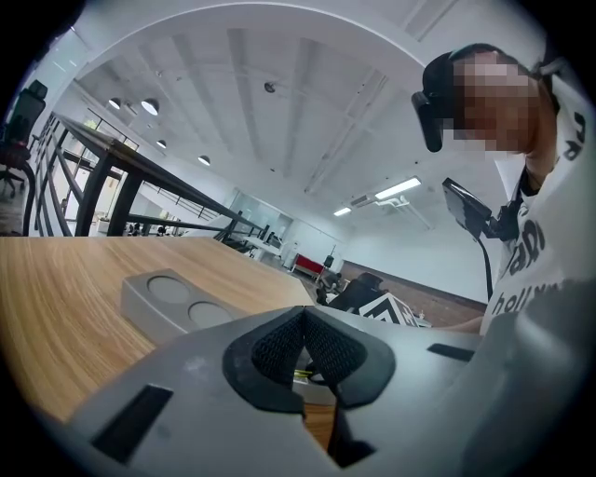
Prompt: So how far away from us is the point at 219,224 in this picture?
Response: 4.60 m or so.

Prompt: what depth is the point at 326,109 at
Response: 2.16 m, roughly.

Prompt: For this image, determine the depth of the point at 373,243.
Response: It's 4.63 m away.

